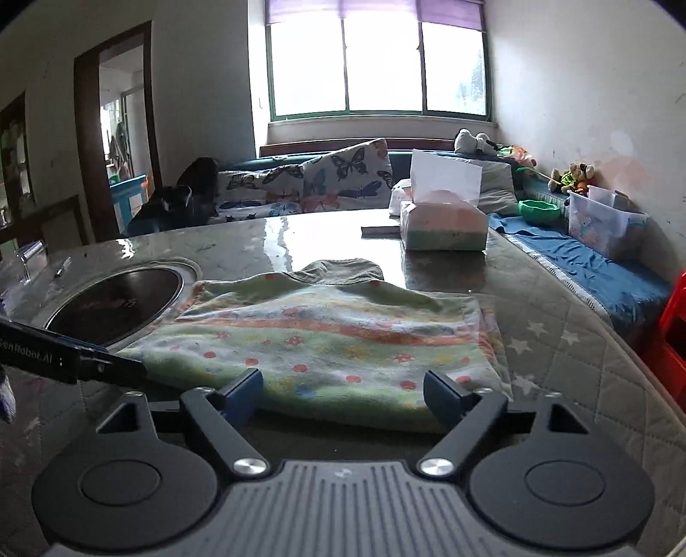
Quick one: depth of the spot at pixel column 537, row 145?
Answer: approx. 190.7 centimeters
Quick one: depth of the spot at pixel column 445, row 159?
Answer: approx. 43.3 centimeters
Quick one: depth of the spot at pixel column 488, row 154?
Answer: approx. 195.9 centimeters
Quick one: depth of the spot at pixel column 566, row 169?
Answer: approx. 163.4 centimeters
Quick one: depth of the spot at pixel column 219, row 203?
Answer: approx. 189.8 centimeters
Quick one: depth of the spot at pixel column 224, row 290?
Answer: approx. 32.9 centimeters
